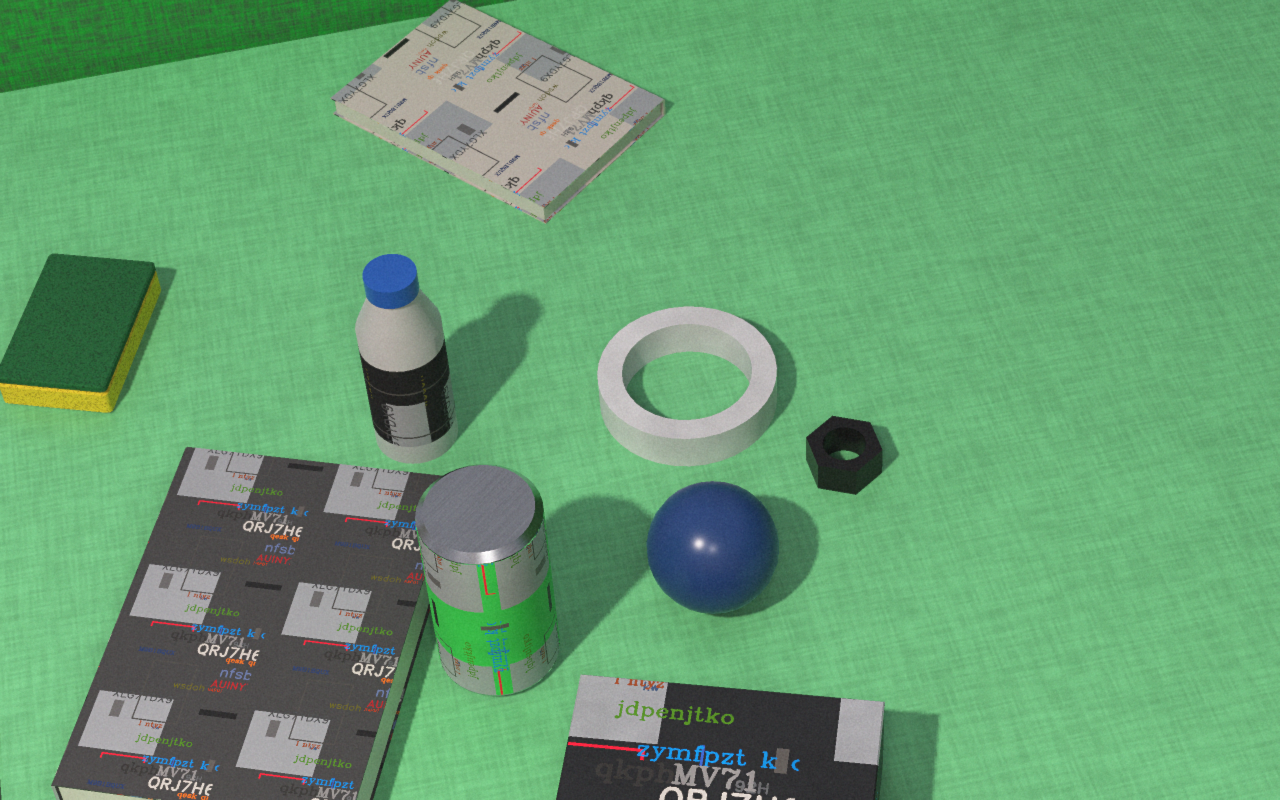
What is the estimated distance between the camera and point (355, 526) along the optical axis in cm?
144.8

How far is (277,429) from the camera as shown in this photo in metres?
1.54

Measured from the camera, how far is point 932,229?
1624 millimetres

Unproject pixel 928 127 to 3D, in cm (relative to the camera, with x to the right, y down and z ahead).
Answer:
(18.6, -17.6, 168.7)

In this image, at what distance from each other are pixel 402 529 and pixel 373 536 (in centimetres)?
1.6

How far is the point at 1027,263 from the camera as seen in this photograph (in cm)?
160.0

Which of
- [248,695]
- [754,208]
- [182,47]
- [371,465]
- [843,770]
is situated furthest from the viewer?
[182,47]

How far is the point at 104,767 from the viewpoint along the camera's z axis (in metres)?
1.35

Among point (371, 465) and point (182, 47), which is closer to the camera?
point (371, 465)

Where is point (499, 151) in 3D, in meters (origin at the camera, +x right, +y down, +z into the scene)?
(-0.090, -0.159, 1.671)

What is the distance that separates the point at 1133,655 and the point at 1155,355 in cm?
22.1

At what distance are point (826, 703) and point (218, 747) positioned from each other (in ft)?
1.04

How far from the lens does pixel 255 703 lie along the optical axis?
1.37 metres

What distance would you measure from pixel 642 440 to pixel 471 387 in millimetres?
120

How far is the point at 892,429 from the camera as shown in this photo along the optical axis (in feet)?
4.97

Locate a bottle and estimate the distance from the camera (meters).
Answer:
(405, 363), 1.453 meters

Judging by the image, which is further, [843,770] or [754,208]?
[754,208]

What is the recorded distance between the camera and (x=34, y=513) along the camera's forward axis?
4.940 ft

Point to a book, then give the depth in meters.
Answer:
[499,109], 1.698 meters
